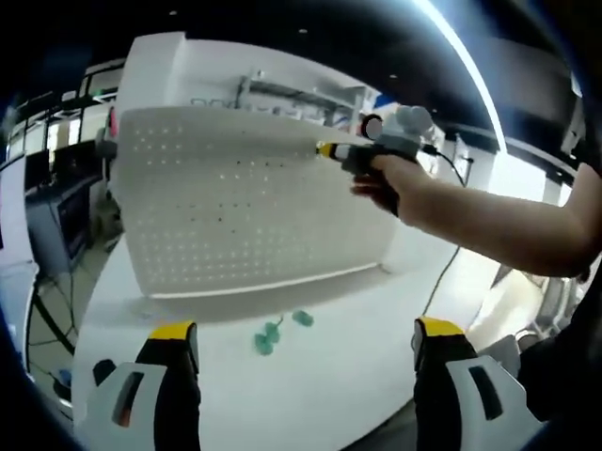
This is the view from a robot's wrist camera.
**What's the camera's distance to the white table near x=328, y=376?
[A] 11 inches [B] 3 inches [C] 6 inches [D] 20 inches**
A

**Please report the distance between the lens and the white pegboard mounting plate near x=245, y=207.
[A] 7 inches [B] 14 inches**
B

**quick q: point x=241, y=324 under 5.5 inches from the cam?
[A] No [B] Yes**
A

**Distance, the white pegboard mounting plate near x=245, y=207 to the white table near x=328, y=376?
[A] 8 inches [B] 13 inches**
B

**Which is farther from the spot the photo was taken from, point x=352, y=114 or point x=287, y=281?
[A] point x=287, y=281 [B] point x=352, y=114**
B

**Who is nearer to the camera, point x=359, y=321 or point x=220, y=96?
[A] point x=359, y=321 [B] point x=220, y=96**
A

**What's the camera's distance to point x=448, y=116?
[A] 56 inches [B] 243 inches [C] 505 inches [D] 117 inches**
D

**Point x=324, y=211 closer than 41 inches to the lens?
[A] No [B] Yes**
B

